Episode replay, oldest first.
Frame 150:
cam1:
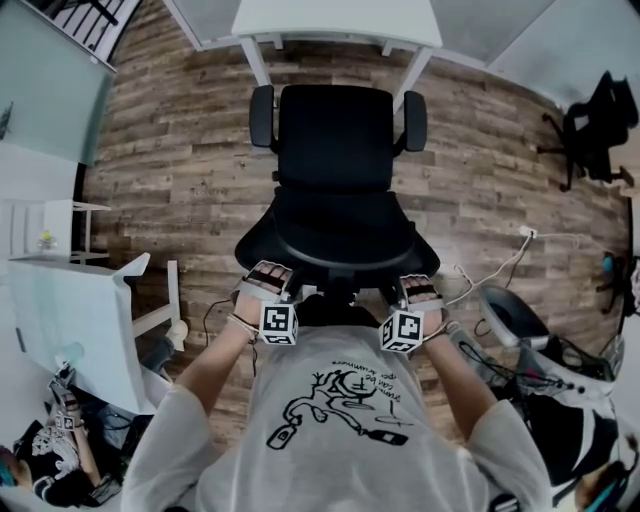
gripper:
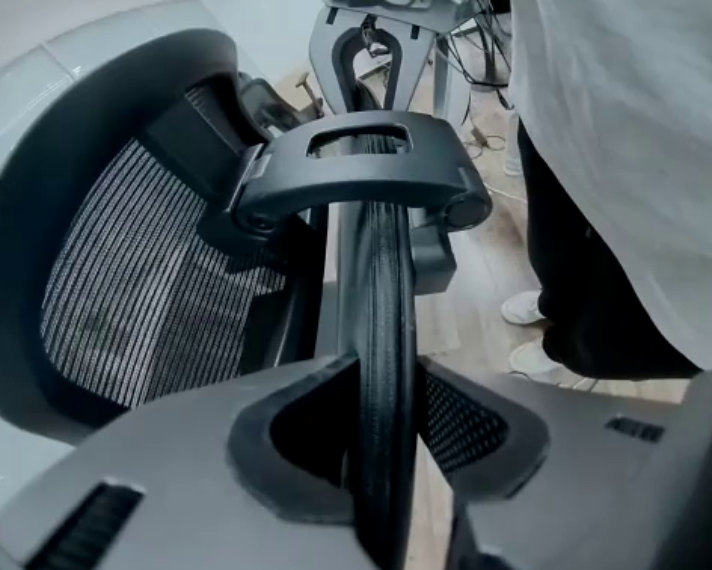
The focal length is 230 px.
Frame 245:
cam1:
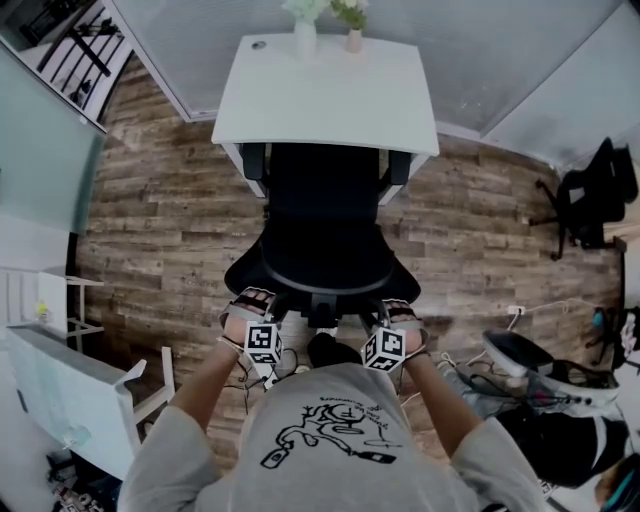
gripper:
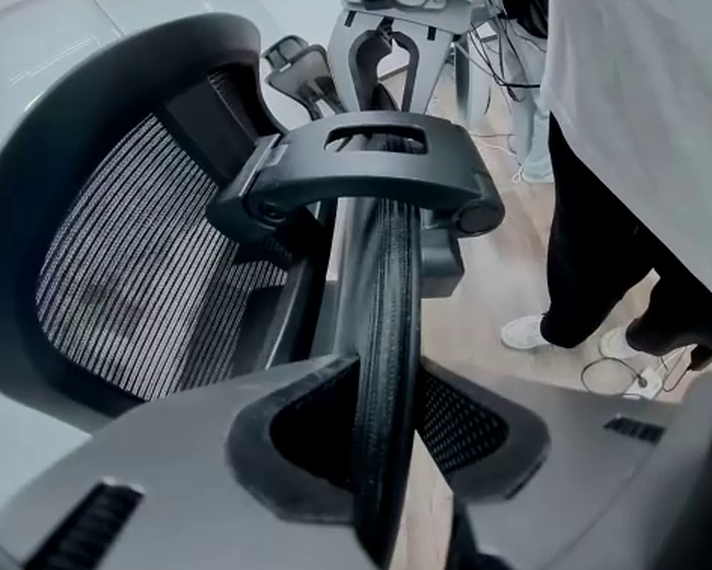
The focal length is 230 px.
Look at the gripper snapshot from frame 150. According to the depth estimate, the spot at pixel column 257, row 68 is 78.1 inches from the camera.
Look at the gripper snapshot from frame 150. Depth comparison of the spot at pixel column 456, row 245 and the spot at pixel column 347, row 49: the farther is the spot at pixel column 456, row 245.
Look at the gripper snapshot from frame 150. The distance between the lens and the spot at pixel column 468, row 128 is 45.5 inches.
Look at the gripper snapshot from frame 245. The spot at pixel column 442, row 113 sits 57.9 inches from the camera.
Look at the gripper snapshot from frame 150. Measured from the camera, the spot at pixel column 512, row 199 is 35.8 inches away.
